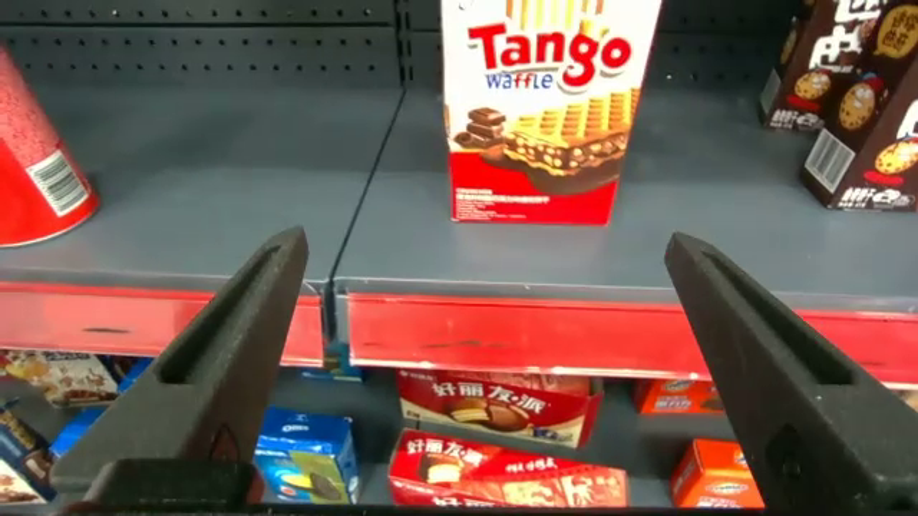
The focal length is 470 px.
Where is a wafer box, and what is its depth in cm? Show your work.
Position in the image: (537, 407)
Edge pixels: (402, 400), (595, 413)
Size in pixels = sqrt((595 - 402)**2 + (413 - 400)**2) = 193 px
True size ~ 25.1 cm
Distance from the camera = focal length * true size / size in pixels = 470 * 25.1 / 193 = 61.1 cm
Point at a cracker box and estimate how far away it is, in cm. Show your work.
Position in the image: (542, 58)
Edge pixels: (445, 112), (636, 112)
Size in pixels = 636 - 445 = 191 px
True size ~ 10.2 cm
Distance from the camera = focal length * true size / size in pixels = 470 * 10.2 / 191 = 25.1 cm
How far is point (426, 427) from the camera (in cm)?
65.1
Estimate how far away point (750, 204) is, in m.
0.311
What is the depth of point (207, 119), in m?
0.435
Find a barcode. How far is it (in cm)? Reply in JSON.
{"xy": [829, 156], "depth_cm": 30.2}
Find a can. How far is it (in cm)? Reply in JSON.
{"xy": [49, 199], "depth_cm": 29.0}
